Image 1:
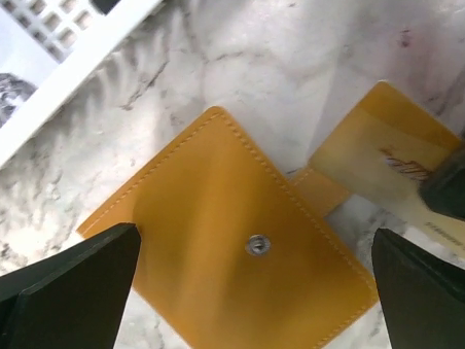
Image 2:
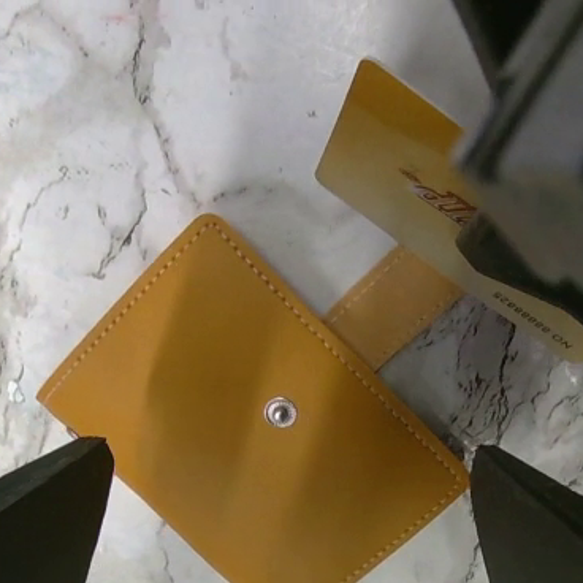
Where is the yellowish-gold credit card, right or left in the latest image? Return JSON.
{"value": "right"}
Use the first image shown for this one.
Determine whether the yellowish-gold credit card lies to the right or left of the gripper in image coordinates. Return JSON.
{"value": "right"}
